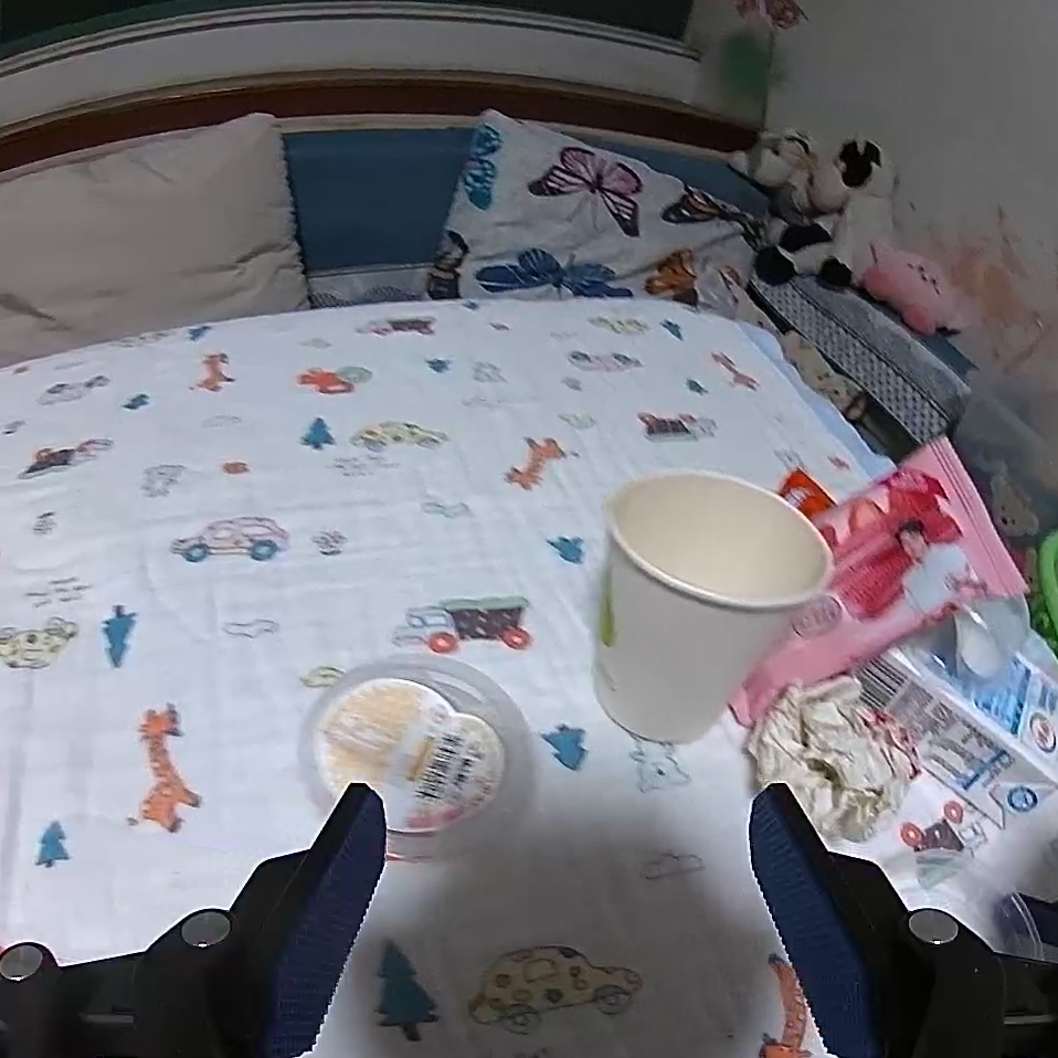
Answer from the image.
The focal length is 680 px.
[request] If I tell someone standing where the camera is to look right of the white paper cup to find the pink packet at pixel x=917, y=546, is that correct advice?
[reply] Yes.
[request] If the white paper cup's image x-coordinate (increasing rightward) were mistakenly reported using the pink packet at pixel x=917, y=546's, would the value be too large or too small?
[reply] Too large.
